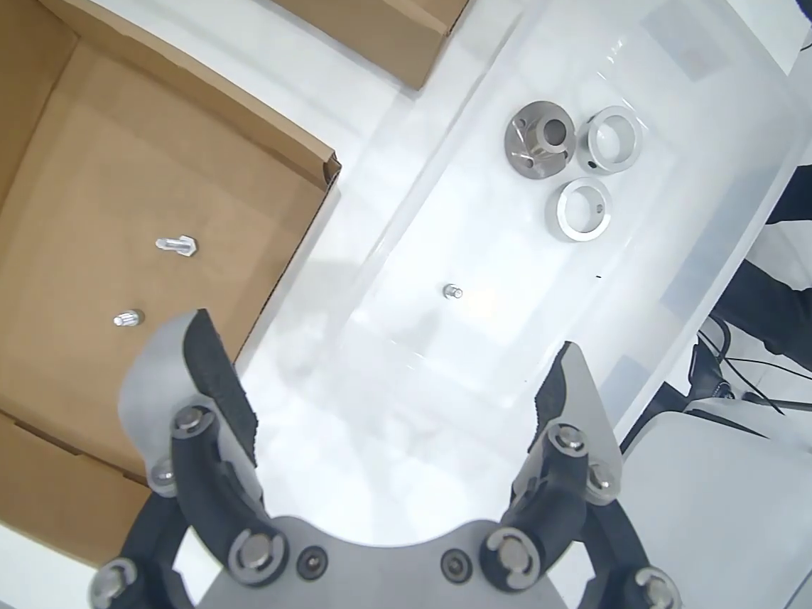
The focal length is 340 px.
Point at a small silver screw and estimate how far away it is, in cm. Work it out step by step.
Location: (185, 245)
Opposite edges: (156, 245), (197, 245)
Apparent span = 197 - 156 = 41 px
Physical span ≈ 2.7 cm
Depth = focal length × physical span / apparent span = 340 × 2.7 / 41 = 22.4 cm
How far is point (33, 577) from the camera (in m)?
0.286
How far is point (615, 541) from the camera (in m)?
0.074
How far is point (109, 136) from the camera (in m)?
0.227
